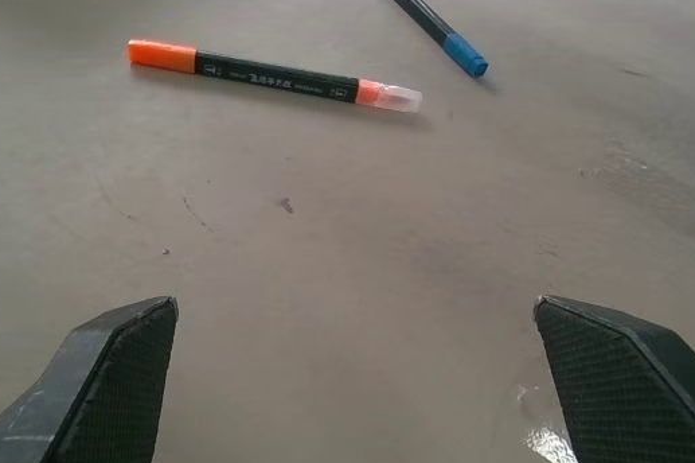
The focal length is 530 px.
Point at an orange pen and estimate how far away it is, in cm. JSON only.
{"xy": [145, 53], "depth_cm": 22.8}
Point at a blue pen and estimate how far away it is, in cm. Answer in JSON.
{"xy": [456, 46], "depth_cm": 28.4}
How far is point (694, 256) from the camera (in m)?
0.221
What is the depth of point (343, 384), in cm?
15.2
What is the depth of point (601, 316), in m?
0.082
